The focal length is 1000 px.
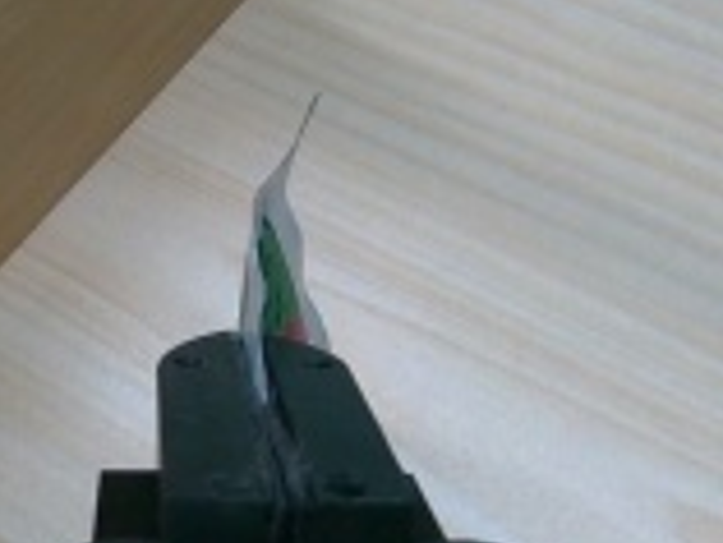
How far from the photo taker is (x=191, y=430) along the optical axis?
0.290ft

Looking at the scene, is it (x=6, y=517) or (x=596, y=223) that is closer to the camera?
(x=6, y=517)

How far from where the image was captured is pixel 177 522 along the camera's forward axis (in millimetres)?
77

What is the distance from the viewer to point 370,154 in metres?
0.21

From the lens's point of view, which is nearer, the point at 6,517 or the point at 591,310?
the point at 6,517

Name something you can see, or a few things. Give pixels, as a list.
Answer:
- tea sachet (278, 259)

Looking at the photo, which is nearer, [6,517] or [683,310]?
[6,517]

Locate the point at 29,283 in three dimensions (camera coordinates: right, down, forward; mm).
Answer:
(-61, 2, 177)

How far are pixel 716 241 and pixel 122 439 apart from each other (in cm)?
12.4

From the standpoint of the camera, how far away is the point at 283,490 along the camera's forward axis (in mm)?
83

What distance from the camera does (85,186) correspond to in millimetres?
193

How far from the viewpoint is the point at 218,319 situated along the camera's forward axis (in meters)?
0.18

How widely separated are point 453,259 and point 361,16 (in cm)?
7.0

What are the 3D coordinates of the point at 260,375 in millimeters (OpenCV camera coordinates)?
(-11, 11, 108)

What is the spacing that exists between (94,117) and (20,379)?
0.05 metres

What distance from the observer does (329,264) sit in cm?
19.3

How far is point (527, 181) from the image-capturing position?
215 millimetres

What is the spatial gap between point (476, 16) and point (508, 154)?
4.3cm
